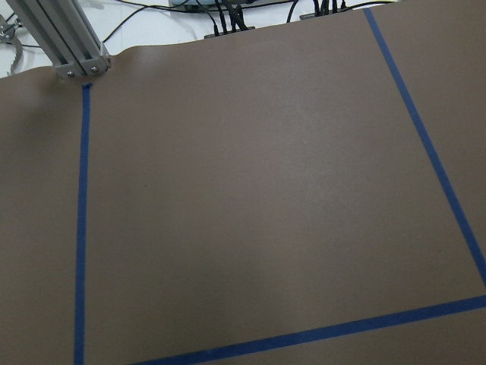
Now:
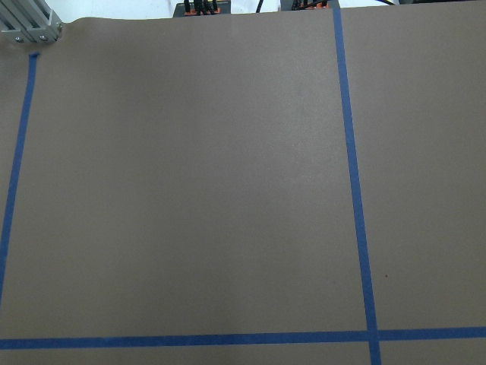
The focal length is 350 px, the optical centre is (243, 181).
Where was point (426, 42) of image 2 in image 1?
[457, 23]
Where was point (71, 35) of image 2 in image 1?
[121, 64]
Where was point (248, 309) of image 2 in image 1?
[358, 293]
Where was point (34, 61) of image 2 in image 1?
[87, 91]
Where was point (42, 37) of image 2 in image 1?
[94, 68]
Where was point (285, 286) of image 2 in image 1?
[391, 263]
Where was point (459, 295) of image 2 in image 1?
out of view
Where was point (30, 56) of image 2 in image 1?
[83, 87]
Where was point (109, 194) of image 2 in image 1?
[184, 201]
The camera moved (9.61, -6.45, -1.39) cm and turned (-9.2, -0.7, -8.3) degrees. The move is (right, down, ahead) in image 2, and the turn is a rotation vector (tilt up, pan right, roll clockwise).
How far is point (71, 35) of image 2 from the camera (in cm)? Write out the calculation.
Match in image 1: (121, 64)
Lens distortion: small
Corrected for the turn = (121, 64) rotated by (9.2, 0.7, 8.3) degrees = (140, -20)
Shift in x = 140 − 71 = 69 px
Pixels from centre = 140 − 243 = -103 px
Depth = (focal length × move right − pixels from centre × move ahead) ÷ shift = (350 × 9.61 − (-103) × (-1.39)) ÷ 69 = (3363.5 − 143.17) ÷ 69 = 3220.33 ÷ 69 = 46.7 cm
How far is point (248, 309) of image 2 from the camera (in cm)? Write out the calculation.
Match in image 1: (358, 293)
Lens distortion: small
Corrected for the turn = (358, 293) rotated by (9.2, 0.7, 8.3) degrees = (345, 249)
Shift in x = 345 − 248 = 97 px
Pixels from centre = 345 − 243 = 102 px
Depth = (focal length × move right − pixels from centre × move ahead) ÷ shift = (350 × 9.61 − 102 × (-1.39)) ÷ 97 = (3363.5 − (-141.78)) ÷ 97 = 3505.28 ÷ 97 = 36.1 cm
